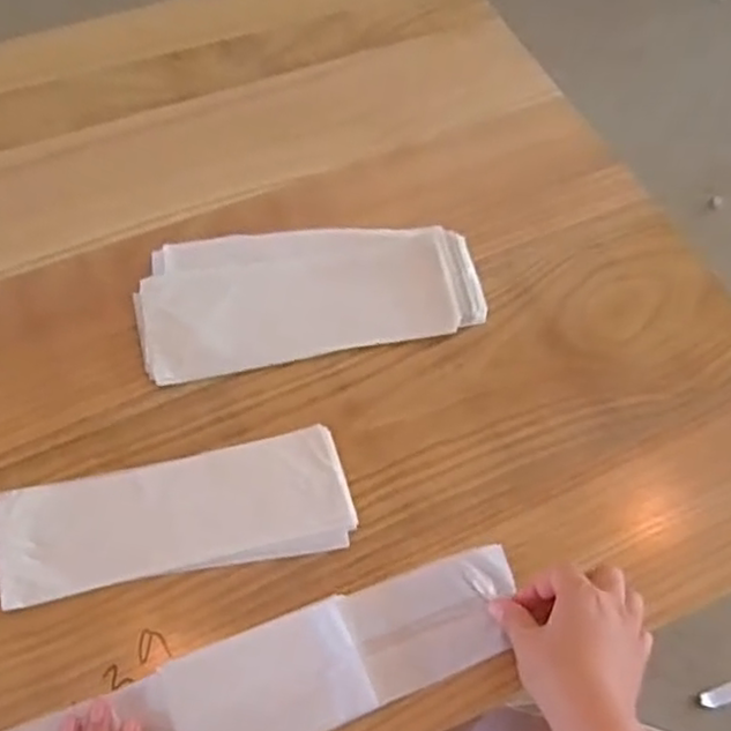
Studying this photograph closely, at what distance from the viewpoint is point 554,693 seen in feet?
1.427

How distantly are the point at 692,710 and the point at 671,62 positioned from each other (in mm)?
1299

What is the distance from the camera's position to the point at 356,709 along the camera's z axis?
491 mm

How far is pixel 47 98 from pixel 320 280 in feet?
1.166

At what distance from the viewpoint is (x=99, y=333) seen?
644 millimetres

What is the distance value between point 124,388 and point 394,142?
352 mm

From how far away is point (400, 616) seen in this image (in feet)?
1.726

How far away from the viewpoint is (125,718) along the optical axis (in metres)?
0.471

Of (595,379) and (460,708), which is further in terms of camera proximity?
(595,379)

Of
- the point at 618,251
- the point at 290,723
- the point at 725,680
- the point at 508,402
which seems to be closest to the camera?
the point at 290,723

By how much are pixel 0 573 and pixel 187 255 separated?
30.3cm

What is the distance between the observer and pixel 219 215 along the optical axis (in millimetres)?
717

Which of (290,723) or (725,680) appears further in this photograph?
(725,680)

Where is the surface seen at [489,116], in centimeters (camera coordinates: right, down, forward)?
(11.7, -23.5, 79.1)

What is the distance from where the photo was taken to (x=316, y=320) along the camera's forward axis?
0.658m

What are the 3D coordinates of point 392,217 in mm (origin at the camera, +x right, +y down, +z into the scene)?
(23, -130, 727)

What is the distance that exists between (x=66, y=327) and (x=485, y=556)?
0.390 meters

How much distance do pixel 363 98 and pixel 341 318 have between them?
25.9 centimetres

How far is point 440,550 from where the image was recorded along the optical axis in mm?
557

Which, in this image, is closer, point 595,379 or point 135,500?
point 135,500

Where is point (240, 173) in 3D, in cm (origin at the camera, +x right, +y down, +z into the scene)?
(-11.8, -17.6, 74.8)

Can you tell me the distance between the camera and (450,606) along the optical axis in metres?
0.534

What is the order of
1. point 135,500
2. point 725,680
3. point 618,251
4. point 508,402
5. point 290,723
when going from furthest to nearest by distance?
1. point 725,680
2. point 618,251
3. point 508,402
4. point 135,500
5. point 290,723
